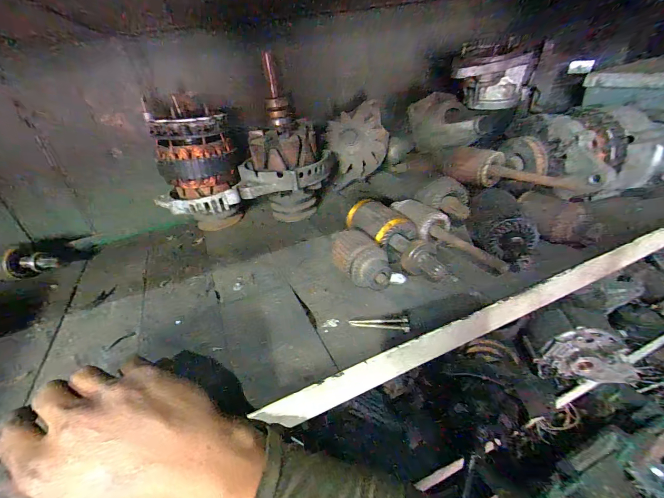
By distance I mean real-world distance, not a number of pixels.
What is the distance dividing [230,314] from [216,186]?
0.796 ft

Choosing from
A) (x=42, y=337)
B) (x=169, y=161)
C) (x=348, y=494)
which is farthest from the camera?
(x=169, y=161)

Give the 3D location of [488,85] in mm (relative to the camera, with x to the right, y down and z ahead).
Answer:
(296, -308, 578)

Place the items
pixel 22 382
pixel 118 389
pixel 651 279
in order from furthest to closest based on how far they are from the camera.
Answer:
pixel 651 279, pixel 22 382, pixel 118 389

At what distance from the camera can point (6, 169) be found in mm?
512

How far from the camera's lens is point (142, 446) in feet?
0.60

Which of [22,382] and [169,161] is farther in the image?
[169,161]

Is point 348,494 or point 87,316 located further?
point 87,316

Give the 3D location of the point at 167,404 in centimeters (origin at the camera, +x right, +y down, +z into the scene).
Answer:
(-10.8, 10.2, 20.2)

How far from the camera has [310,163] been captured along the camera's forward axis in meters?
0.48

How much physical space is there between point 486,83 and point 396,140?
0.19 metres

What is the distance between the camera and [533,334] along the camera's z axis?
0.55m

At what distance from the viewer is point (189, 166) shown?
461mm

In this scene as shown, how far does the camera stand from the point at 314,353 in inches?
11.64

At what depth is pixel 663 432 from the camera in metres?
0.73

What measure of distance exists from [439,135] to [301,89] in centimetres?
29.0

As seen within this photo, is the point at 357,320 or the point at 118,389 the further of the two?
the point at 357,320

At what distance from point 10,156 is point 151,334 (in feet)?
1.46

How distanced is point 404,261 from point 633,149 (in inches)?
15.04

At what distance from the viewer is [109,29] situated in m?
0.48

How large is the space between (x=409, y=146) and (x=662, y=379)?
88.0cm

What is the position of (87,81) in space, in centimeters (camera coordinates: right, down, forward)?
(-40.0, -27.4, 50.3)

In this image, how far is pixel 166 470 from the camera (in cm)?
18.2
